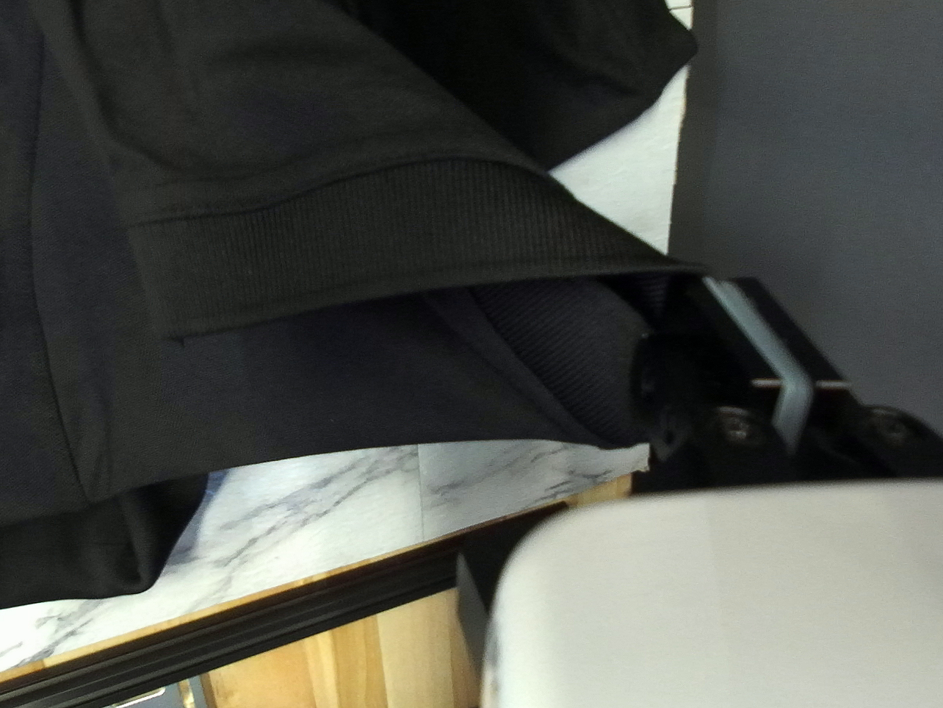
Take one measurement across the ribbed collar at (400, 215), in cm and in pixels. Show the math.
True size ≈ 2.5 cm
Endpoints: (394, 166), (411, 292)
Size in pixels = sqrt((411 - 394)^2 + (292 - 166)^2) = 127 px
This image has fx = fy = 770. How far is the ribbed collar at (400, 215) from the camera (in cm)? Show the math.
Distance from the camera = focal length * true size / size in pixels = 770 * 2.5 / 127 = 15.2 cm
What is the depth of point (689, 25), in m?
0.377
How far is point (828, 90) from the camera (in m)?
0.359
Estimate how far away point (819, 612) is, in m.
0.067
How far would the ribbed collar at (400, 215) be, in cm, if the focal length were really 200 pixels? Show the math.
Distance from the camera = focal length * true size / size in pixels = 200 * 2.5 / 127 = 3.9 cm
